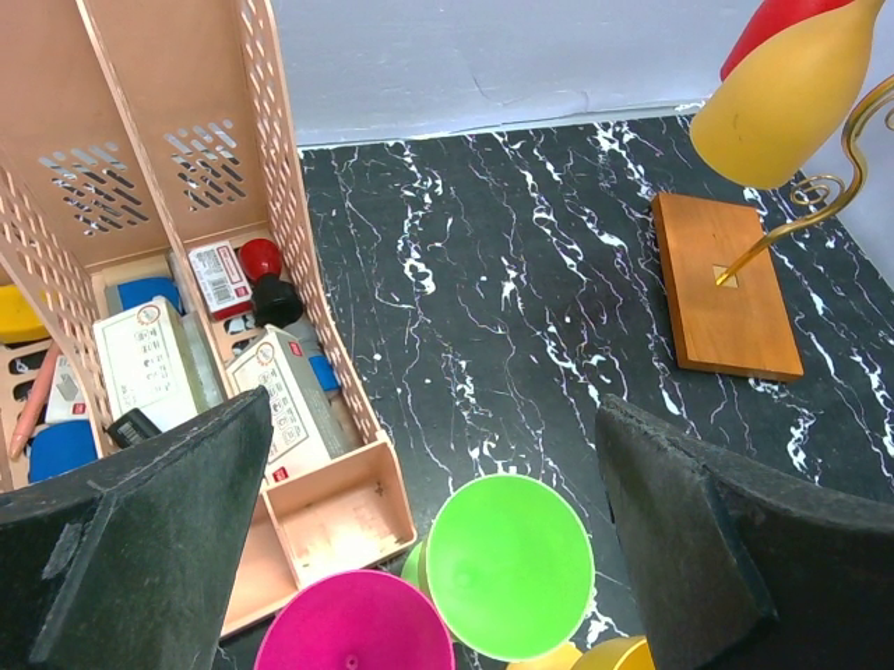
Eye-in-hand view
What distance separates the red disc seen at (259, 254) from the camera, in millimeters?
around 470 millimeters

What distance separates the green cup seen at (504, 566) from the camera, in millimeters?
around 318 millimeters

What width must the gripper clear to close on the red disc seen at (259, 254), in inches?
around 1.3 inches

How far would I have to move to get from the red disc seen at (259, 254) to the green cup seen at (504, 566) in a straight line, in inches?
around 12.6 inches

